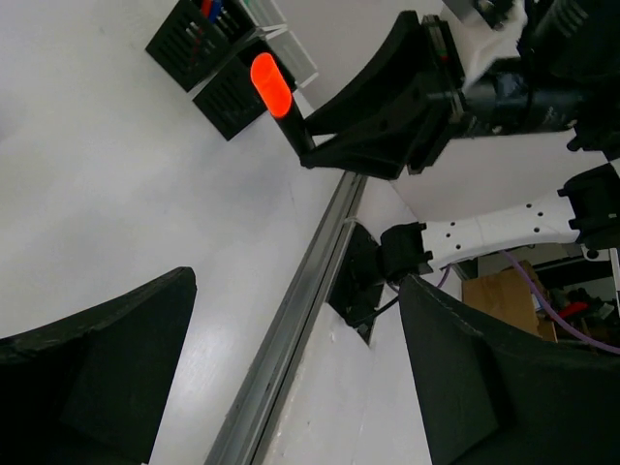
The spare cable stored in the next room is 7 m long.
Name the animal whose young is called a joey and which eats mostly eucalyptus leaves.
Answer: The koala
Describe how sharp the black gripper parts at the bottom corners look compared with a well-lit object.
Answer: They look dark, with little surface detail visible.
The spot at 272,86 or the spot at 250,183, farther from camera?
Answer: the spot at 250,183
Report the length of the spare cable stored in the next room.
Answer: 7 m
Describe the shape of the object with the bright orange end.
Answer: It is a slim cylinder, like a short rod.
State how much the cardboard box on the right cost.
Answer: The photo can't show what the box cost.
